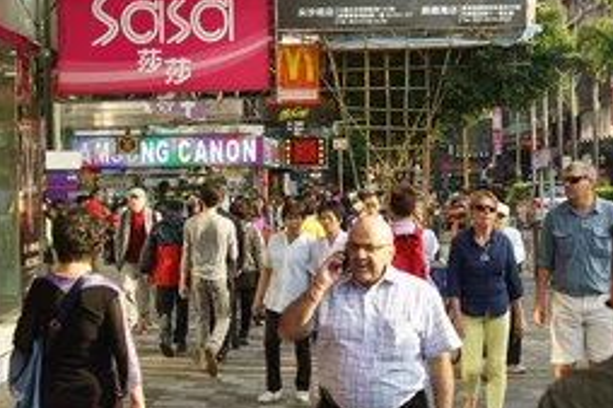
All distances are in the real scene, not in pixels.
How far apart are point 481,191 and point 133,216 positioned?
592 centimetres

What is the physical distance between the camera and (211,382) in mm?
9922

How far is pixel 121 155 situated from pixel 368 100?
10757 mm

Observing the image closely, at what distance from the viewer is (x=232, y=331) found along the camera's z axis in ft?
39.8

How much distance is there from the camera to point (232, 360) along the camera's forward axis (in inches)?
448

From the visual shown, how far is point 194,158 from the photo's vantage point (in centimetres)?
2318

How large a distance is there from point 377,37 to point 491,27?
9.30ft

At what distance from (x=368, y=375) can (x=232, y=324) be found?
7.98 metres

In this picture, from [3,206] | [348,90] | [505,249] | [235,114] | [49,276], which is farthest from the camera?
[348,90]

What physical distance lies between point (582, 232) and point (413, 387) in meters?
3.19

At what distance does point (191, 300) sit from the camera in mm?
10789

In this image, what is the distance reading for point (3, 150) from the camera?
10098 mm

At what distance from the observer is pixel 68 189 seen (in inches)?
782

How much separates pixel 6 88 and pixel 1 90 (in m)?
0.09

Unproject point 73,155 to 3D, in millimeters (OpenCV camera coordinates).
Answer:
(-2899, -599, 13645)

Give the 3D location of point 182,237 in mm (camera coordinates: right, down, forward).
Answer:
(-1268, 345, 11216)

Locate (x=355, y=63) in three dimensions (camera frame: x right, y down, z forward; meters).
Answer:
(1.43, -4.08, 32.44)

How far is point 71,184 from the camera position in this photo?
20.3 metres

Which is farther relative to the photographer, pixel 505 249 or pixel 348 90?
pixel 348 90

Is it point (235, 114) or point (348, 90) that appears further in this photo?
point (348, 90)

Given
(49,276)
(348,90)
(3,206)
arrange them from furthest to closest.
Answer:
(348,90) > (3,206) > (49,276)

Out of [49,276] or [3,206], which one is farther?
[3,206]

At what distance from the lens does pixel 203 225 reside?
33.9 feet
